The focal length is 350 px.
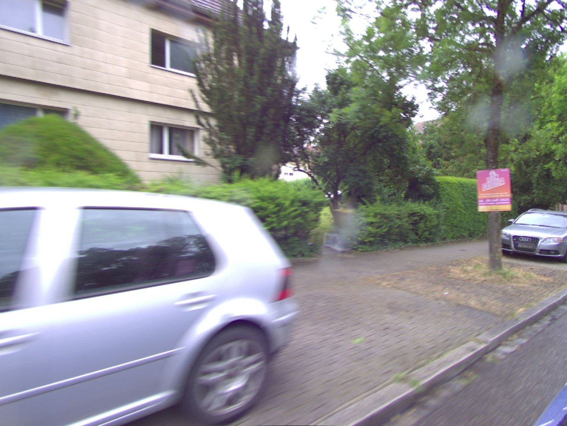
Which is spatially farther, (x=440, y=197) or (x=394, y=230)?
(x=440, y=197)

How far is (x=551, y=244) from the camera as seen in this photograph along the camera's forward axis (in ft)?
30.3

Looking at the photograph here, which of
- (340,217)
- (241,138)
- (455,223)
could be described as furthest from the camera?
(455,223)

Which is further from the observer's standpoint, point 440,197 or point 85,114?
point 440,197

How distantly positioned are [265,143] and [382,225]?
159 inches

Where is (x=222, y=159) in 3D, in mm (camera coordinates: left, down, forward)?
(1437, -1229, 8420)

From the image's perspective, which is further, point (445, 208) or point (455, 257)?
point (445, 208)

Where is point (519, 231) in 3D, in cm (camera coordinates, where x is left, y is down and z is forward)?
(-673, 52, 980)

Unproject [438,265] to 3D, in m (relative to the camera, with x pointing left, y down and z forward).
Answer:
(-3.59, 1.16, 8.02)

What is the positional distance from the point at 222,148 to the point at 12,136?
4190 millimetres

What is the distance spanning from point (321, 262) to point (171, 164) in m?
6.14

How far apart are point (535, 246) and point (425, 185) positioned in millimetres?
3801

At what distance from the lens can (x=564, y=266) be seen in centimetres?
853

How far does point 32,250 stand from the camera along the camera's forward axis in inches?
67.4

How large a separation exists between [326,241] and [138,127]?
6.46 meters

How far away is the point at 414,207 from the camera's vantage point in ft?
37.5

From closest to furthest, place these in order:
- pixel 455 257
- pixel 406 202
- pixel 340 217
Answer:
pixel 455 257 < pixel 340 217 < pixel 406 202

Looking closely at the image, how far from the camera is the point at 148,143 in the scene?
10758mm

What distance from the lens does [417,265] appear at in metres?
7.85

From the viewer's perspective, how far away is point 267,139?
30.9 ft

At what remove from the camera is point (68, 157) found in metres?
5.97

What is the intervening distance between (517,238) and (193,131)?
1056cm

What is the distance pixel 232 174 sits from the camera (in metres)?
9.06
